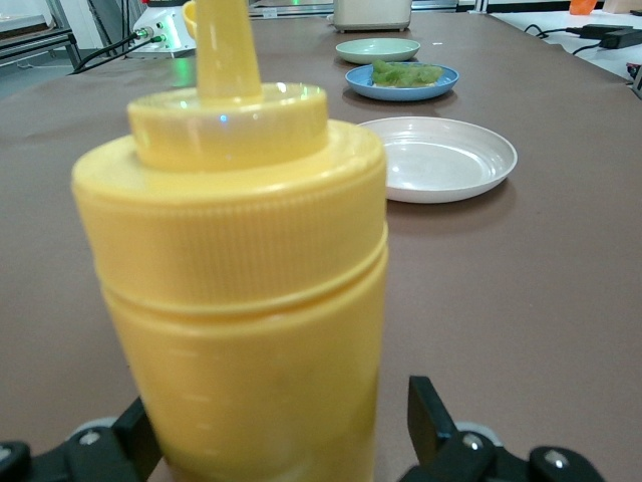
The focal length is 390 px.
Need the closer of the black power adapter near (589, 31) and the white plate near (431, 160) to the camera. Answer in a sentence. The white plate is closest.
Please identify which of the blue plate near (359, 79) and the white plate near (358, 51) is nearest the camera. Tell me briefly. Looks like the blue plate.
